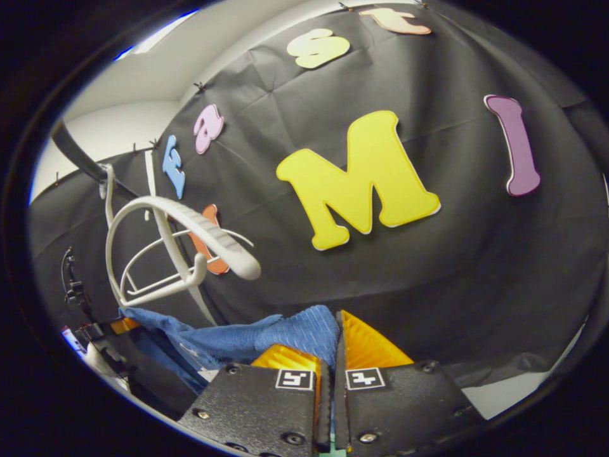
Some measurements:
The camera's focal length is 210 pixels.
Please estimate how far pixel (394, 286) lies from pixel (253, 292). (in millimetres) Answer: 520 millimetres.
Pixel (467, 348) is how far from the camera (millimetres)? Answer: 401 millimetres.
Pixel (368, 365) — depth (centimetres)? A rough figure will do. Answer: 7 centimetres.
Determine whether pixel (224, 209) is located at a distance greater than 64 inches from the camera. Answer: Nope.
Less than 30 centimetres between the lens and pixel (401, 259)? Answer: Nope.
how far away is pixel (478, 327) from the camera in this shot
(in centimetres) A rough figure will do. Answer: 37 centimetres.
